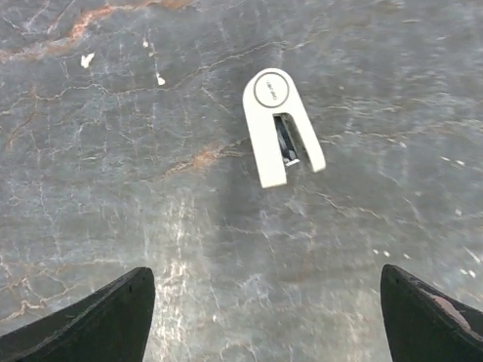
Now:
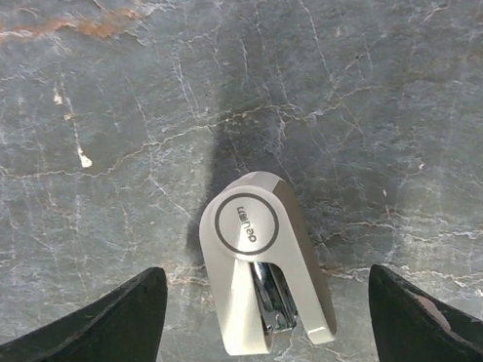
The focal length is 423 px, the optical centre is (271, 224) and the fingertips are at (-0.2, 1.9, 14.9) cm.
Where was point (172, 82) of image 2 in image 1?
[216, 31]
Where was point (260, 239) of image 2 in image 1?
[279, 98]
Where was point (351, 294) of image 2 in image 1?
[329, 153]
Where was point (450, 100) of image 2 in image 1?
[369, 35]
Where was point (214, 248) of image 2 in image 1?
[253, 108]
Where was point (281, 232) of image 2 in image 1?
[291, 94]
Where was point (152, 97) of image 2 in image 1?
[205, 40]
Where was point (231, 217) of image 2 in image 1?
[263, 86]
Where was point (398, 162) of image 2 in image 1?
[347, 70]
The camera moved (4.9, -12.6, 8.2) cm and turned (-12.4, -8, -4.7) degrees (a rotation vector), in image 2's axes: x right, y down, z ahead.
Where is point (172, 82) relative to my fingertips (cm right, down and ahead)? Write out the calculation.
Same point in image 1: (216, 31)
Lens distortion: small
Without the rotation = (216, 31) rotated by (12.4, 8, 4.7) degrees = (294, -94)
Shift in y = -94 - 82 = -176 px
Pixels from centre = -94 - 224 = -318 px
Depth = (focal length × move down - pixels from centre × move ahead) / shift = (423 × (-12.6) - (-318) × 8.2) / (-176) = (-5329.8 - (-2607.6)) / (-176) = -2722.2 / (-176) = 15.5 cm
Right of the camera = (x - centre x) × depth / focal length = (172 - 271) × 15.5 / 423 = -3.6 cm
Down from the camera = (y - centre y) × depth / focal length = (82 - 224) × 15.5 / 423 = -5.2 cm
Offset = (right, down, depth) - fingertips = (-3.6, -5.2, 15.5) - (-0.2, 1.9, 14.9) = (-3.4, -7.1, 0.6) cm
Is that point where the fingertips would close? no
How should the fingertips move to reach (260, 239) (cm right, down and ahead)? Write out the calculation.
Same point in image 1: (279, 98)
Lens distortion: small
Without the rotation = (279, 98) rotated by (12.4, 8, 4.7) degrees = (358, -9)
Shift in y = -9 - 239 = -248 px
Pixels from centre = -9 - 224 = -233 px
Depth = (focal length × move down - pixels from centre × move ahead) / shift = (423 × (-12.6) - (-233) × 8.2) / (-248) = (-5329.8 - (-1910.6)) / (-248) = -3419.2 / (-248) = 13.8 cm
Right of the camera = (x - centre x) × depth / focal length = (260 - 271) × 13.8 / 423 = -0.4 cm
Down from the camera = (y - centre y) × depth / focal length = (239 - 224) × 13.8 / 423 = 0.5 cm
Offset = (right, down, depth) - fingertips = (-0.4, 0.5, 13.8) - (-0.2, 1.9, 14.9) = (-0.2, -1.4, -1.1) cm
Is that point where the fingertips would close? maybe
